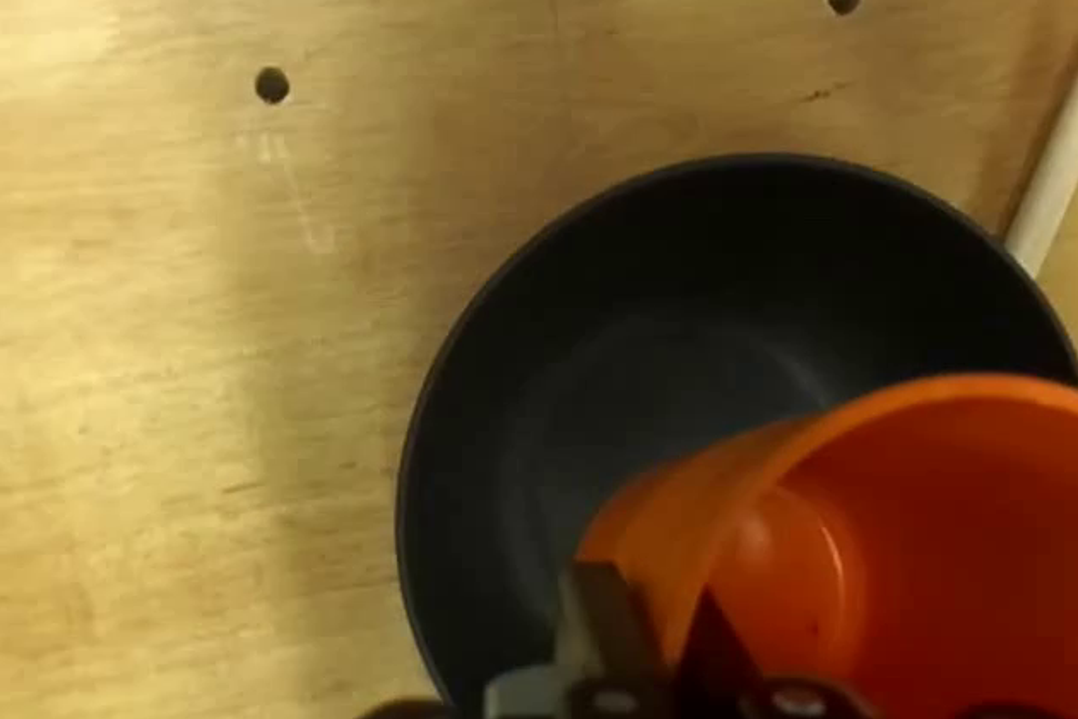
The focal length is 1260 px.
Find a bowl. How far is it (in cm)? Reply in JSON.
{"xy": [683, 276], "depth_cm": 34.3}
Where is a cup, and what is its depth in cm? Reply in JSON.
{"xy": [1042, 581], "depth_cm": 19.5}
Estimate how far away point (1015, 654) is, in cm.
20.1
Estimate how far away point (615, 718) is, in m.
0.124
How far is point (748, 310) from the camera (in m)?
0.353
